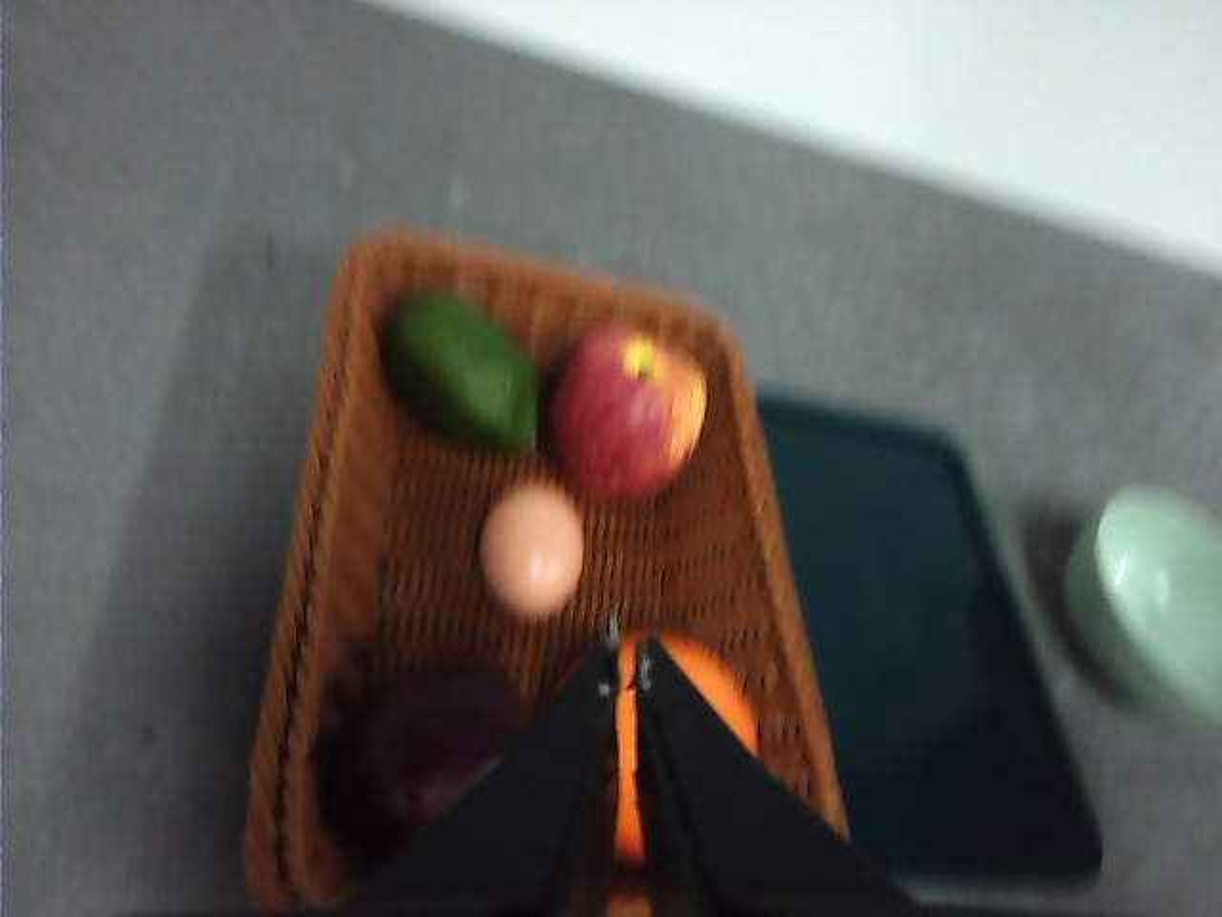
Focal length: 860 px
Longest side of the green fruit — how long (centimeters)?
8.3
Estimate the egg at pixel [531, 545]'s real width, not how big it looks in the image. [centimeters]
4.2
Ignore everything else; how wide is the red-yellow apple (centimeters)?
6.7
